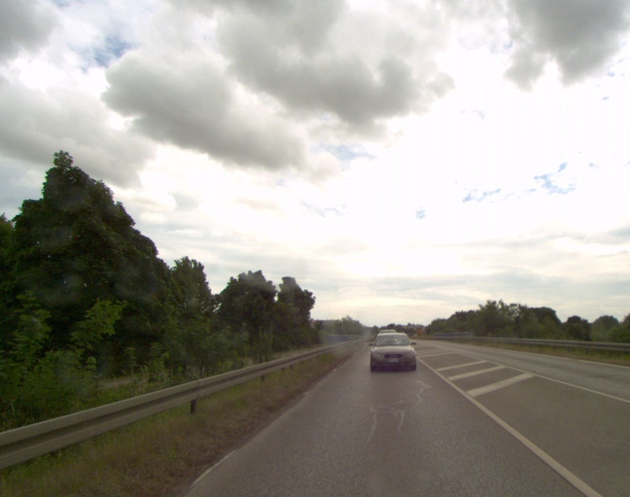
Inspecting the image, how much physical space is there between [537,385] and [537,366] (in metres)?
5.32

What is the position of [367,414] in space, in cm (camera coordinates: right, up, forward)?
(103, -321, 769)

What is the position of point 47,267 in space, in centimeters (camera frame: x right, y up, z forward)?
(-754, -69, 1375)

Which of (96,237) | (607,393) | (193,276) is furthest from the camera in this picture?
(193,276)

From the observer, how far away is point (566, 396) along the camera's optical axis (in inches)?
322

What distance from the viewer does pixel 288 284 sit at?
45964 mm

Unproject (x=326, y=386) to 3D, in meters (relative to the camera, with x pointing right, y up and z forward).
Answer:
(0.35, -4.13, 12.31)

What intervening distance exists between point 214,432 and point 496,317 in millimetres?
45103

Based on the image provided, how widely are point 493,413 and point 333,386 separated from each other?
572cm

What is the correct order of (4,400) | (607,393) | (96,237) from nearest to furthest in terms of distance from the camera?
(4,400)
(607,393)
(96,237)

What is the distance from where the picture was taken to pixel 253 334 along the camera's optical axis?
36.3 m

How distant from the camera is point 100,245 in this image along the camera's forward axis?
571 inches

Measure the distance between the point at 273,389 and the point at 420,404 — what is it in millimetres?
3697

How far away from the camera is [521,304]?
46512mm

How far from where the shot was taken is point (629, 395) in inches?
307

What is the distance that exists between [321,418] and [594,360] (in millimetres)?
14088

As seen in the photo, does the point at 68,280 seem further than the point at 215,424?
Yes

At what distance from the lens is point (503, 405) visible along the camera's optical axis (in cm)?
777

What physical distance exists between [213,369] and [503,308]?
40.2 meters

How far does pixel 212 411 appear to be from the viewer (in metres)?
7.71

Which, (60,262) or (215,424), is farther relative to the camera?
(60,262)

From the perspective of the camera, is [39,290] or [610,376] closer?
[610,376]

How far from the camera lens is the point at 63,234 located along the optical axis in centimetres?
1430
